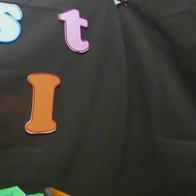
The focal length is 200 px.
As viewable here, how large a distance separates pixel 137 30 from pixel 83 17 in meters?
0.405

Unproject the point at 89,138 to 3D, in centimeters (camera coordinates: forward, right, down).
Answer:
(112.2, -4.1, 25.5)

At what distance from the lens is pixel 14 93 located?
0.854 meters

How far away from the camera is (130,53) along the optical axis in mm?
1365

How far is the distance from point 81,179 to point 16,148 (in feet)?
1.563

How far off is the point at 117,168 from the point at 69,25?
1068 mm

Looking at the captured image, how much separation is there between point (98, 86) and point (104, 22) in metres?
0.533

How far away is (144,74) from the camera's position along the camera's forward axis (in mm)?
1302

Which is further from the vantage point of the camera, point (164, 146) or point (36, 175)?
point (164, 146)

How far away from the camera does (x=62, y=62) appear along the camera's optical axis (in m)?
1.041

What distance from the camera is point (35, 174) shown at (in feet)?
2.993

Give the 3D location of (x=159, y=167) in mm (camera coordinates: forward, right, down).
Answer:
(1176, 454, 466)

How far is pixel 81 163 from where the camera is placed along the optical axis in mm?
1092

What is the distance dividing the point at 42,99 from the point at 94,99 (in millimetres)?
326

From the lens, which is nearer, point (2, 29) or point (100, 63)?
point (2, 29)

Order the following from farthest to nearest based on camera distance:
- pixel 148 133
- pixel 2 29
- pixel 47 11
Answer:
pixel 148 133 > pixel 47 11 > pixel 2 29

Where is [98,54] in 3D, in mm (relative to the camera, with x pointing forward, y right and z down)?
(1217, 16, -302)

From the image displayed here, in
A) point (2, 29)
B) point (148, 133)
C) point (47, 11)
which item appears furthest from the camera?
point (148, 133)

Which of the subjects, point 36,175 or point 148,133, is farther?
point 148,133

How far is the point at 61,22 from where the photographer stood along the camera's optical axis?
1076 mm

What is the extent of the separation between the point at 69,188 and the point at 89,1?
137.8 cm

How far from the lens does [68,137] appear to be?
1.036m

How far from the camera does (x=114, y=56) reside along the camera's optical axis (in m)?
1.307
